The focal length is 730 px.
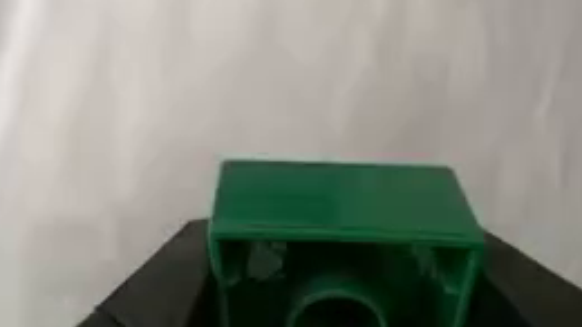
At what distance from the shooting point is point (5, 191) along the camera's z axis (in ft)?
0.631

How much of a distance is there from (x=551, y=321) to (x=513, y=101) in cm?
14.7

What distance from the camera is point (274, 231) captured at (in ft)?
0.271

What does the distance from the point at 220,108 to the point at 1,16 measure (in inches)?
2.59

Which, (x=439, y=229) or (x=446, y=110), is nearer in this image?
(x=439, y=229)

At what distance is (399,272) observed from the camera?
98 millimetres

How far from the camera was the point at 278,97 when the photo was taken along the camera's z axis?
203 millimetres

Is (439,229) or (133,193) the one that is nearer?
(439,229)

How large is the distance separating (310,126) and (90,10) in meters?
0.069

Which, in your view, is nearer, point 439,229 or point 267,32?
point 439,229

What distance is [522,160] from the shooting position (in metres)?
0.212

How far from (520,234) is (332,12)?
0.083 metres

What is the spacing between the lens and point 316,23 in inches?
8.10

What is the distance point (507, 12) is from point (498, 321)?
15.3 cm

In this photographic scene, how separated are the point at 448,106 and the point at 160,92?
82 millimetres

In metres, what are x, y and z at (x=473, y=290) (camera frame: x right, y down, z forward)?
(0.021, 0.014, 0.086)

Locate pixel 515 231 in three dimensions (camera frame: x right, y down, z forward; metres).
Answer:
(0.063, 0.019, 0.211)

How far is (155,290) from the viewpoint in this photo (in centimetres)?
8.0

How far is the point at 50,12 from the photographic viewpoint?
0.195 m

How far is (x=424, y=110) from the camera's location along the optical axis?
0.209m

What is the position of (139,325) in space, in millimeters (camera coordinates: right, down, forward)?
(-15, 16, 72)
